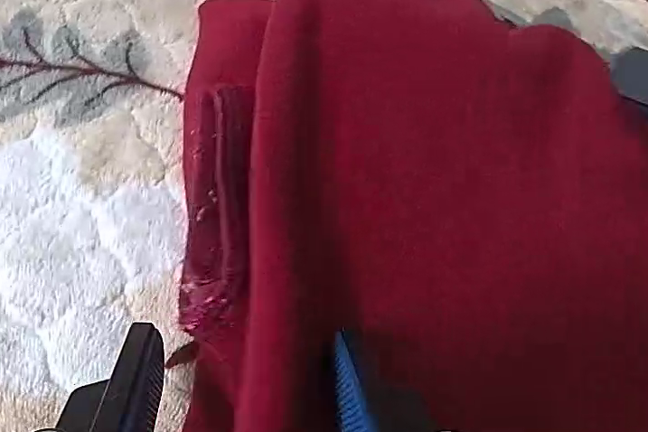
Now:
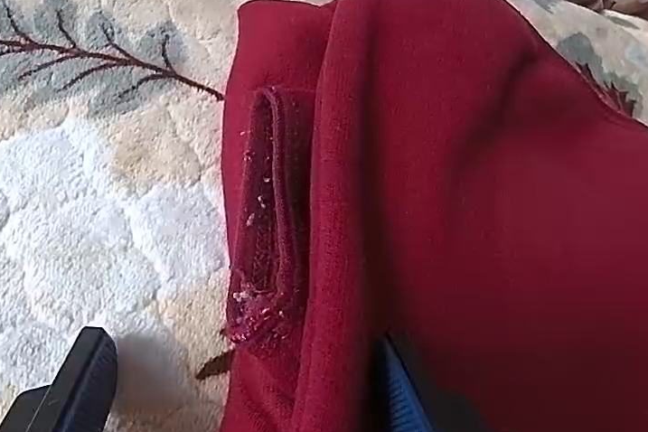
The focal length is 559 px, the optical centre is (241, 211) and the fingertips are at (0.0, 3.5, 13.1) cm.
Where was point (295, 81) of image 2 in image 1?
[244, 77]
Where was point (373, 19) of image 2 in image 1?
[308, 13]
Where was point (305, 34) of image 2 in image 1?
[256, 30]
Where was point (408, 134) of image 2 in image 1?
[350, 122]
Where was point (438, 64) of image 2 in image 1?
[378, 51]
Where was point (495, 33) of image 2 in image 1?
[440, 17]
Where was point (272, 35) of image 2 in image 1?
[224, 34]
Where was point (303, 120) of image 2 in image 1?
[247, 114]
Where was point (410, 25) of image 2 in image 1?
[346, 16]
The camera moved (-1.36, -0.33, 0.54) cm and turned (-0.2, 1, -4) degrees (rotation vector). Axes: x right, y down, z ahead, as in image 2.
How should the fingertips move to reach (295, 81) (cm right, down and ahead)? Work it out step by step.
In image 1: (244, 77)
Lens distortion: small
Corrected for the turn = (244, 77) rotated by (0.2, -1, 4) degrees = (244, 75)
Parallax in x = 244 - 295 = -51 px
Pixels from centre = 244 - 241 = 3 px
Depth = (focal length * move right - pixels from centre * move ahead) / parallax = (559 * (-1.36) - 3 * 0.54) / (-51) = (-760.24 - 1.62) / (-51) = -761.86 / (-51) = 14.9 cm
Right of the camera = (x - centre x) * depth / focal length = (295 - 241) * 14.9 / 559 = 1.4 cm
Down from the camera = (y - centre y) * depth / focal length = (81 - 211) * 14.9 / 559 = -3.5 cm
Offset = (right, down, depth) - fingertips = (1.4, -3.5, 14.9) - (0.0, 3.5, 13.1) = (1.4, -7.0, 1.8) cm
Between the fingers? no
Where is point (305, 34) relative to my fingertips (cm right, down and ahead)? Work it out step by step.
In image 1: (256, 30)
Lens distortion: small
Corrected for the turn = (256, 30) rotated by (0.2, -1, 4) degrees = (259, 29)
Parallax in x = 259 - 305 = -46 px
Pixels from centre = 259 - 241 = 18 px
Depth = (focal length * move right - pixels from centre * move ahead) / parallax = (559 * (-1.36) - 18 * 0.54) / (-46) = (-760.24 - 9.72) / (-46) = -769.96 / (-46) = 16.7 cm
Right of the camera: about 2.0 cm
Down from the camera: about -5.5 cm
Offset = (right, down, depth) - fingertips = (2.0, -5.5, 16.7) - (0.0, 3.5, 13.1) = (2.0, -9.0, 3.6) cm
Between the fingers? no
